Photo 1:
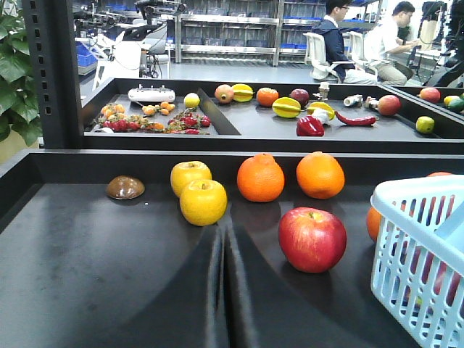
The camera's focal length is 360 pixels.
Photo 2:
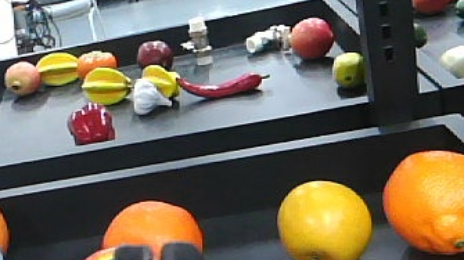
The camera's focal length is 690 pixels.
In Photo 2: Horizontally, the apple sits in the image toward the right.
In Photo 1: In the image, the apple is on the right.
